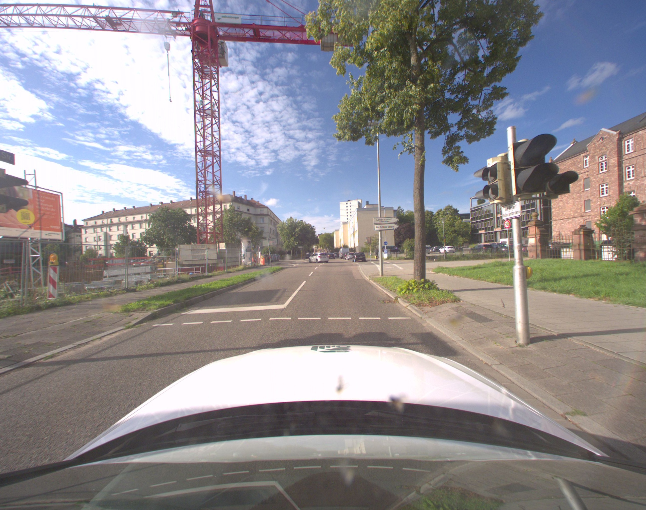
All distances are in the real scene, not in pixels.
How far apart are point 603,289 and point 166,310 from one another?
1161 cm

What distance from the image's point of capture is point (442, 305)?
20.3ft

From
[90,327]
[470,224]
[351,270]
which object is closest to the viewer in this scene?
[90,327]

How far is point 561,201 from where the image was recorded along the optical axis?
47.7 metres

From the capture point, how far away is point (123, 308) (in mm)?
6884

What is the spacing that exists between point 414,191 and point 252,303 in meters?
6.34

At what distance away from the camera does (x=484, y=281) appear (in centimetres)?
952

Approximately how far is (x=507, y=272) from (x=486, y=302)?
6.11 metres

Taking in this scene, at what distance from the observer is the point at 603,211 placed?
4003 centimetres

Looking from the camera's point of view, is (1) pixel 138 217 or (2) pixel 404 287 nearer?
(2) pixel 404 287

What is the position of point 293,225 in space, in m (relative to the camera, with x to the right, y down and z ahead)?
(-8.86, -7.01, 62.22)

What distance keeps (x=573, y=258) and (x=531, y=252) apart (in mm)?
2470

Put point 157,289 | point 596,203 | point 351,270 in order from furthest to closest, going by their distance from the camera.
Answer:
point 596,203, point 351,270, point 157,289

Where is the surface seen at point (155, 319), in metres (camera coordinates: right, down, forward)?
(-4.61, 1.76, 6.49)

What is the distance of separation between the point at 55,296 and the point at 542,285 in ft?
50.5

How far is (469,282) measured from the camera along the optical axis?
9620 mm

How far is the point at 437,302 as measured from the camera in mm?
6450

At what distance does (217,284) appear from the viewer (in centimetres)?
1212

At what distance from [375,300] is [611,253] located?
15124mm

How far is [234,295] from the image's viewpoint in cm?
990

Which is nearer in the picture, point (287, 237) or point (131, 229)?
point (287, 237)

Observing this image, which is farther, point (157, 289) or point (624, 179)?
point (624, 179)

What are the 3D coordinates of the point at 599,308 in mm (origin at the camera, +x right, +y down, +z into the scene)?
(5602, 1114, 4989)
